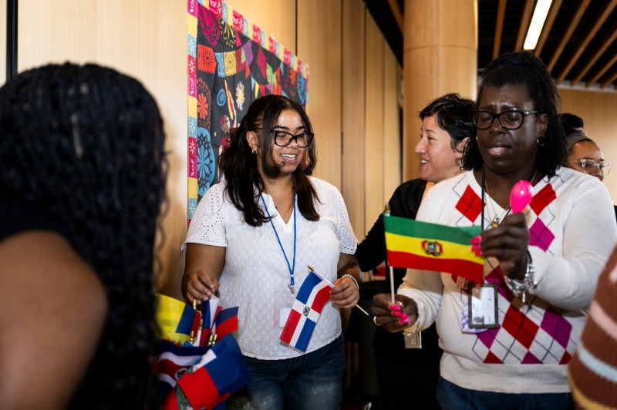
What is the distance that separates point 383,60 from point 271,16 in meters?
5.67

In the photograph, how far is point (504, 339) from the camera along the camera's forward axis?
5.48 ft

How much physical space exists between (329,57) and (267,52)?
196cm

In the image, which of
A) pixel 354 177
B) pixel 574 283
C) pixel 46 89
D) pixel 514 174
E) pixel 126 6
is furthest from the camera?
pixel 354 177

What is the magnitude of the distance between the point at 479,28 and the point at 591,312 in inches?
402

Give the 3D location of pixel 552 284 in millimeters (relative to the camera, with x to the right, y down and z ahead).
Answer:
(598, 196, 1440)

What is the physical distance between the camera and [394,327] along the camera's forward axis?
1815 mm

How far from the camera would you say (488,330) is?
169cm

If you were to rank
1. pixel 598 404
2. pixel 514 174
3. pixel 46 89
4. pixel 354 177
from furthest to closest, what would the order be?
pixel 354 177, pixel 514 174, pixel 46 89, pixel 598 404

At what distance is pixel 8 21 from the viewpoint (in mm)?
1598

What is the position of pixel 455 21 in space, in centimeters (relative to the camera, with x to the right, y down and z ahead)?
(140, -174, 560)

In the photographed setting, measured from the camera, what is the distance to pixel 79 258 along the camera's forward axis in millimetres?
933

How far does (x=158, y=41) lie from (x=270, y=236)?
0.90 m

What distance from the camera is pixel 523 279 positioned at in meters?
1.47

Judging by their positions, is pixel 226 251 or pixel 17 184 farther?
pixel 226 251

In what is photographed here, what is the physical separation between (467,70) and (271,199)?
3834mm

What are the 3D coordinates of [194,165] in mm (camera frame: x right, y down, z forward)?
(-497, -174, 2568)

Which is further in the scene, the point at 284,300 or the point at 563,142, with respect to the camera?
the point at 284,300

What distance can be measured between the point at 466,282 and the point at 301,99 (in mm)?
2614

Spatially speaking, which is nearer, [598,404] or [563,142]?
[598,404]

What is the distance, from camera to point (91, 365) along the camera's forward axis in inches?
39.8

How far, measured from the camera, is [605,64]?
11586mm

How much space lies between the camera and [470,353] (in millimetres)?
1703
